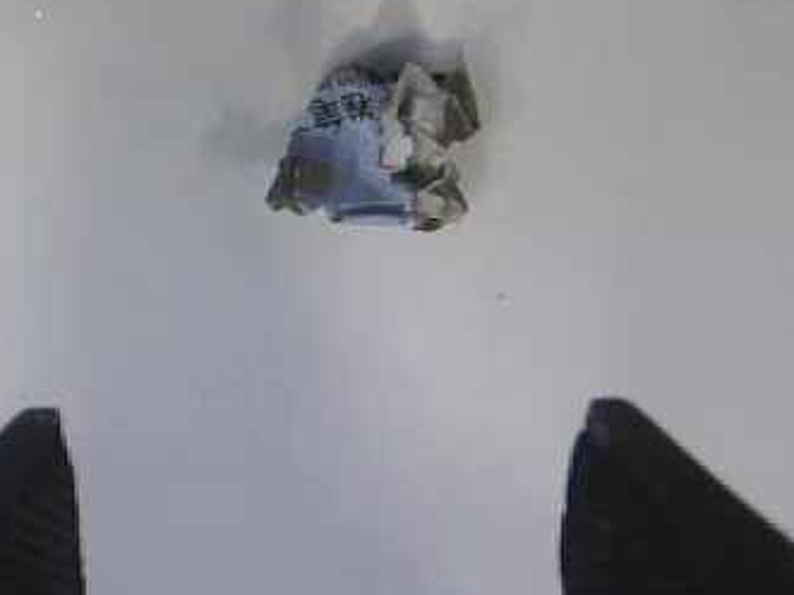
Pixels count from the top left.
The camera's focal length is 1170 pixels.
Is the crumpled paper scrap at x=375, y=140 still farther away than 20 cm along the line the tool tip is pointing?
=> No.
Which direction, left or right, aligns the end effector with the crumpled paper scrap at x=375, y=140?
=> right
